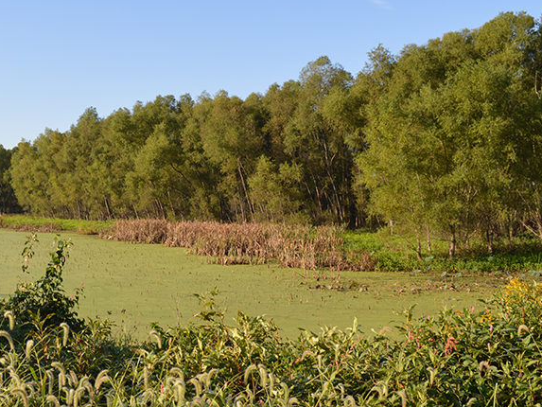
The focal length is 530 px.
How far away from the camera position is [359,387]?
2826mm

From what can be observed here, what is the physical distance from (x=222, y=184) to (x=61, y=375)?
30.4 m

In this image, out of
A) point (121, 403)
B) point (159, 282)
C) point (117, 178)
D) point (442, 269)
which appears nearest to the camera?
point (121, 403)

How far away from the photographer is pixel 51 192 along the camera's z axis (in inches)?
2140

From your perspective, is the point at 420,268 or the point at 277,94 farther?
the point at 277,94

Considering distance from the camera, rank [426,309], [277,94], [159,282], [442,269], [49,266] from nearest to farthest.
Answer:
[49,266] → [426,309] → [159,282] → [442,269] → [277,94]

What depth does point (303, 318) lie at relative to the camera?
7155mm

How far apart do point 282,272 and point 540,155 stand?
865 centimetres

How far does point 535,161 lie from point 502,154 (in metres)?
1.22

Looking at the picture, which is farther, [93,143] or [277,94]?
[93,143]

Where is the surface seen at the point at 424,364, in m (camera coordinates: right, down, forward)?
(0.86, 0.90, 2.91)

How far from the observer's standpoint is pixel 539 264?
13.2 meters

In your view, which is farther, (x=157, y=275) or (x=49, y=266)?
(x=157, y=275)

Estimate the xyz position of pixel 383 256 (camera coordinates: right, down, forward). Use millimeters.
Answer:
(3090, 1441, 14402)

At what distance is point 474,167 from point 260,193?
604 inches

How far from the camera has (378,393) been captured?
2.73 metres

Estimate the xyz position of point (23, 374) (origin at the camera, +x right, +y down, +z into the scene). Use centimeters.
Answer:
(-156, 108, 339)

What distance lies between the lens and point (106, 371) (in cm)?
217

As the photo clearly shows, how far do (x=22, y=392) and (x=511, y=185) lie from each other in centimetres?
1608

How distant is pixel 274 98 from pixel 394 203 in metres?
17.6

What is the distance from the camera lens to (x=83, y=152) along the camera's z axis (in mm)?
47769

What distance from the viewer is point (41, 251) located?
59.2 feet

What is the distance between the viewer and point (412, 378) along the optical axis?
282cm
